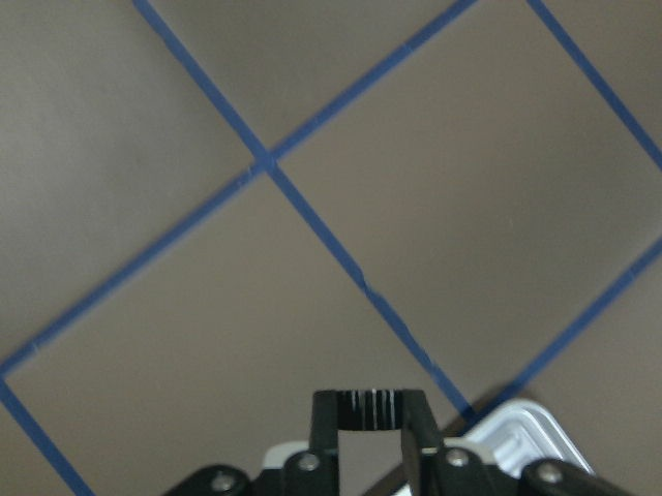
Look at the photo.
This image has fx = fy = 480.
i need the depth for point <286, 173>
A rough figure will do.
roughly 35 cm

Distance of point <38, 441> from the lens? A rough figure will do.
roughly 33 cm

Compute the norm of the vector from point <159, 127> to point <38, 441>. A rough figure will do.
roughly 23 cm

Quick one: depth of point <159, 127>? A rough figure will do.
roughly 34 cm

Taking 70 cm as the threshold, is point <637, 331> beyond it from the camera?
no

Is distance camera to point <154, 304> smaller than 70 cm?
yes

